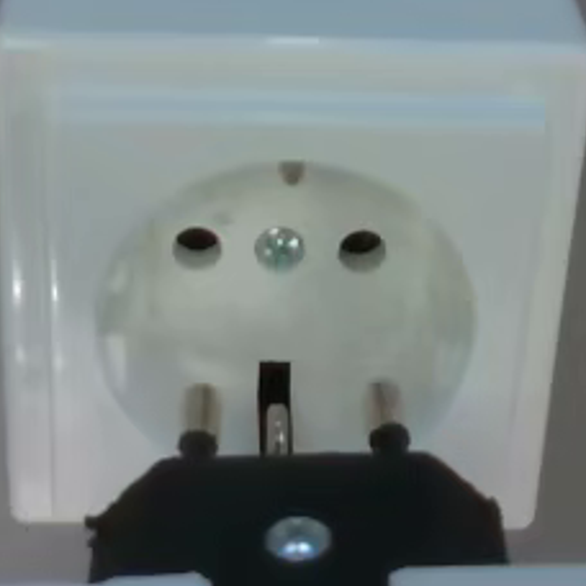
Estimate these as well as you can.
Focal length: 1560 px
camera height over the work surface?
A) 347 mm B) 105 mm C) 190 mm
C
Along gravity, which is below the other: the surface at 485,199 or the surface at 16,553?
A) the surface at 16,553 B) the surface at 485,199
A
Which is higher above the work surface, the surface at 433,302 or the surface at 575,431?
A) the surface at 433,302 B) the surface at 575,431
A
